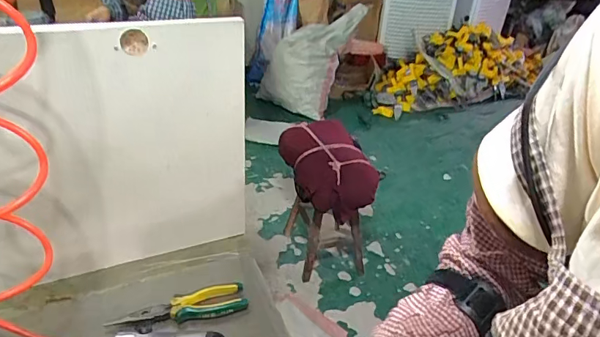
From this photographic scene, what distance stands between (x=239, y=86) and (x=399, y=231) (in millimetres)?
1323

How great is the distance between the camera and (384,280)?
67.38 inches

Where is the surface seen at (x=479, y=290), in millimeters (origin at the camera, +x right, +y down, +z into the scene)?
(159, 108, 389)

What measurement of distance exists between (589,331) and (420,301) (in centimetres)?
16.6

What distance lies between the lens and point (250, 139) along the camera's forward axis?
251.6 centimetres

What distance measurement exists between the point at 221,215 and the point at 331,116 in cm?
208.2

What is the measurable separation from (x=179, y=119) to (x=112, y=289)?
280 millimetres

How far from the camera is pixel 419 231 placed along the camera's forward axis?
1.896 metres

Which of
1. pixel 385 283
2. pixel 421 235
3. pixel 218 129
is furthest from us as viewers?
pixel 421 235

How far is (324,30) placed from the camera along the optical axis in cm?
263.0

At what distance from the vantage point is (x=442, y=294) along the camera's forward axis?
0.389m

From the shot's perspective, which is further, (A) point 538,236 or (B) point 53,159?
(B) point 53,159

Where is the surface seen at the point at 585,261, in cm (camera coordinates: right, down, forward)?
(16.2, 5.3, 24.8)

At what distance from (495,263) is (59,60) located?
1.813 feet

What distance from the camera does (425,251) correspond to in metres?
1.784

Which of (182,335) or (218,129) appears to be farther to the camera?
(218,129)

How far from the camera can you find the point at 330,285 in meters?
1.689

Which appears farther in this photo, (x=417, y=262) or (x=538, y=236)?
(x=417, y=262)

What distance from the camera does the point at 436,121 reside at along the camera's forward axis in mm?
2763

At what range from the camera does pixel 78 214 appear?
65.5cm

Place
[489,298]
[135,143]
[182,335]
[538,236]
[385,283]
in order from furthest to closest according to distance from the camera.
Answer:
[385,283]
[135,143]
[182,335]
[489,298]
[538,236]

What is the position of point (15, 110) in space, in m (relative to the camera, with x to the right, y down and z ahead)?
(-0.356, -0.073, 0.562)

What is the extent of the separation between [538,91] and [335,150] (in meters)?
1.269
